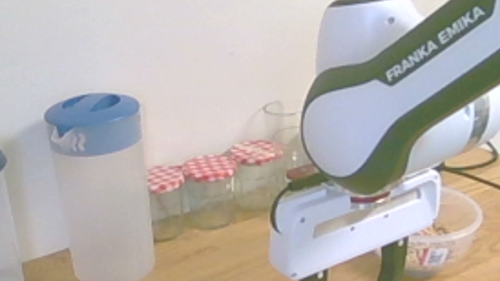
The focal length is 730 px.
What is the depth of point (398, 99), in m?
0.500
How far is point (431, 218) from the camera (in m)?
0.766
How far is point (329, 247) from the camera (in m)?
0.705
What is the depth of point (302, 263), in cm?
69.4
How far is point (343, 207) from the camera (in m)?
0.698
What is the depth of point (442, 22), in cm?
46.5
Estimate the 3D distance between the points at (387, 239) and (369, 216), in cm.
4.0
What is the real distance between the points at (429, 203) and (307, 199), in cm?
15.5
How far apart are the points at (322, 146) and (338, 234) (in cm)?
17.8
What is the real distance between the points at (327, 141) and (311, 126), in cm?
2.0
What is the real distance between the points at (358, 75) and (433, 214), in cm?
29.6
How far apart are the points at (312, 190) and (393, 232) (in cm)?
11.4
